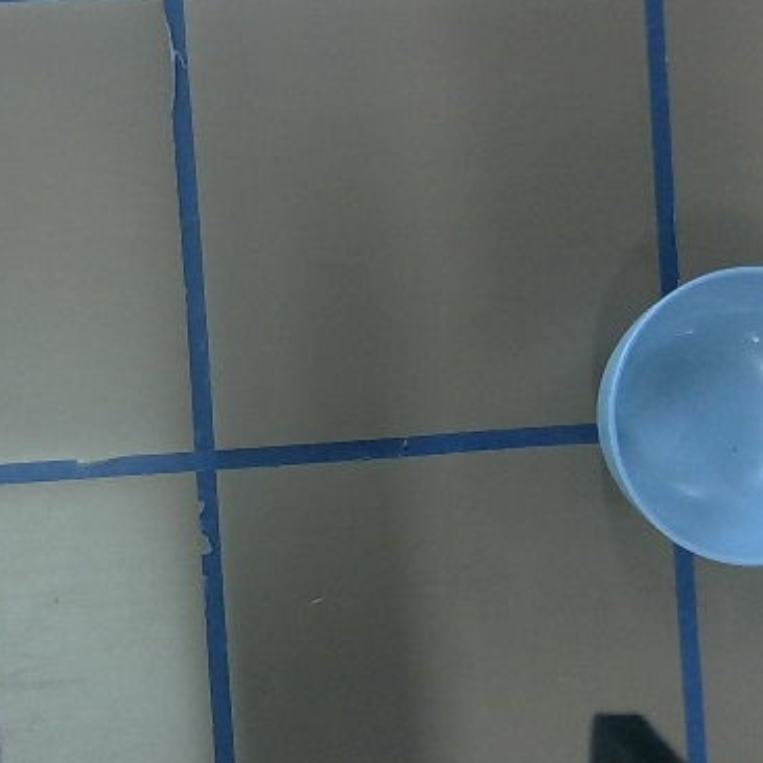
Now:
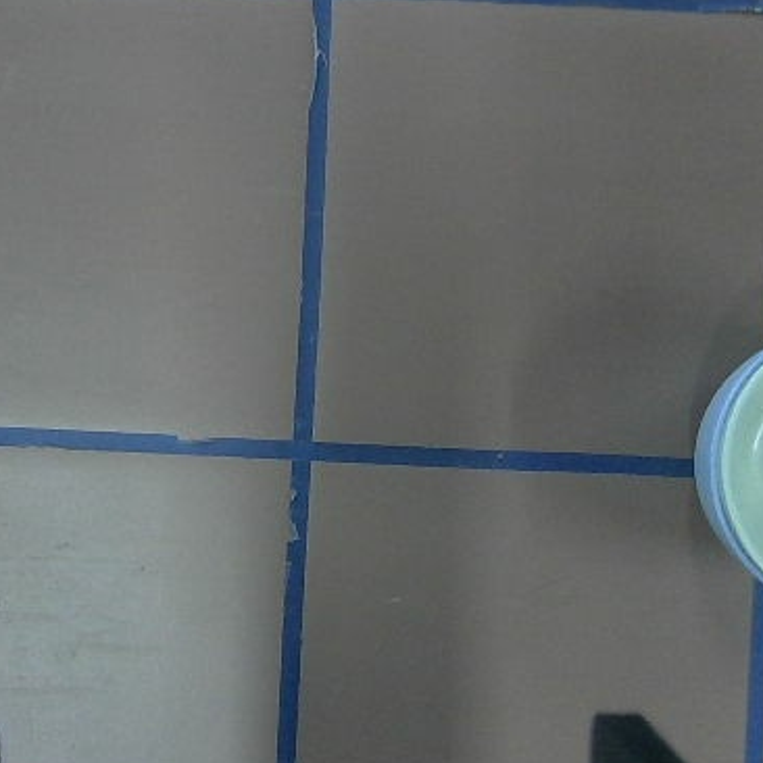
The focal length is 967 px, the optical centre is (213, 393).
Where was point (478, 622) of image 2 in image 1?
[402, 613]
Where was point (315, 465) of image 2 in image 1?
[220, 474]
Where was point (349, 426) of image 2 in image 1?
[249, 430]
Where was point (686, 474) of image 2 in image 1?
[591, 440]
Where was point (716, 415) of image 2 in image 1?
[610, 381]
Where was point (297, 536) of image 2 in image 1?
[210, 548]
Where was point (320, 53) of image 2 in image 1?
[176, 54]
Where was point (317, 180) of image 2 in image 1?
[190, 184]
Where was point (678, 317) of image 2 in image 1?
[567, 284]
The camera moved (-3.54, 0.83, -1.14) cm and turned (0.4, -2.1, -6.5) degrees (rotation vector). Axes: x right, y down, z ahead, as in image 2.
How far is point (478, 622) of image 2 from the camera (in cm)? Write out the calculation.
In image 1: (402, 613)
Lens distortion: small
Without the rotation = (402, 613) rotated by (-0.4, 2.1, 6.5) degrees = (413, 644)
Disparity in x = 413 − 478 = -65 px
Pixels from centre = 413 − 213 = 200 px
Depth = (focal length × move right − pixels from centre × move ahead) / disparity = (967 × (-3.54) − 200 × (-1.14)) / (-65) = (-3423.18 − (-228)) / (-65) = -3195.18 / (-65) = 49.2 cm
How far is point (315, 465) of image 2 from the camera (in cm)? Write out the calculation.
In image 1: (220, 474)
Lens distortion: small
Without the rotation = (220, 474) rotated by (-0.4, 2.1, 6.5) degrees = (246, 483)
Disparity in x = 246 − 315 = -69 px
Pixels from centre = 246 − 213 = 33 px
Depth = (focal length × move right − pixels from centre × move ahead) / disparity = (967 × (-3.54) − 33 × (-1.14)) / (-69) = (-3423.18 − (-37.62)) / (-69) = -3385.56 / (-69) = 49.1 cm
